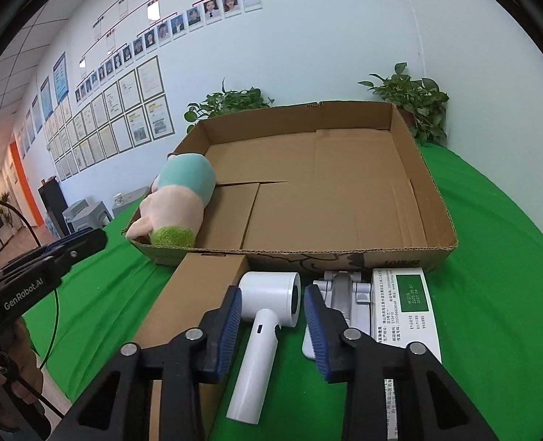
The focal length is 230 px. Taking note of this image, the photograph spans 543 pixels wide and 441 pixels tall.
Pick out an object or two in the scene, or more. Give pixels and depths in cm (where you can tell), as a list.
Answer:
- long brown carton [195,301]
- big open cardboard box [436,206]
- white hair dryer [266,330]: 16.8 cm
- green label [407,308]
- green counter [491,271]
- white folding stand [339,297]: 20.1 cm

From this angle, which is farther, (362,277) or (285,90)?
(285,90)

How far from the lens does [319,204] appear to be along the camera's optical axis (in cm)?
31.7

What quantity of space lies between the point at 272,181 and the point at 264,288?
0.221m

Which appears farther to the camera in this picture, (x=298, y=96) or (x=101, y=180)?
(x=101, y=180)

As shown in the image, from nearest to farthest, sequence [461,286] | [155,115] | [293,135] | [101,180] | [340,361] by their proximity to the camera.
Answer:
[340,361] → [461,286] → [293,135] → [155,115] → [101,180]

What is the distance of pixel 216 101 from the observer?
1.172 m

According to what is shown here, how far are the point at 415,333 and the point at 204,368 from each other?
176mm

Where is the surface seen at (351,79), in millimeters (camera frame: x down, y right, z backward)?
(-857, 478, -1089)

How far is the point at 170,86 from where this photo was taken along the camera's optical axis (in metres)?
1.366

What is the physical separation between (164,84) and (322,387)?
1931mm

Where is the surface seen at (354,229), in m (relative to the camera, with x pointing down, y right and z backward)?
(0.012, 0.107, -0.277)

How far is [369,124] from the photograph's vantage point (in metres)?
0.427

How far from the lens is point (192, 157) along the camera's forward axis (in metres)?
0.335

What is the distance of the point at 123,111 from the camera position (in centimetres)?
155.3

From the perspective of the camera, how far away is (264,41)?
107.6 cm

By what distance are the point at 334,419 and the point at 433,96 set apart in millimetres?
1230

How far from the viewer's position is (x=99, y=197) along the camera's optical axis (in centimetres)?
217.1
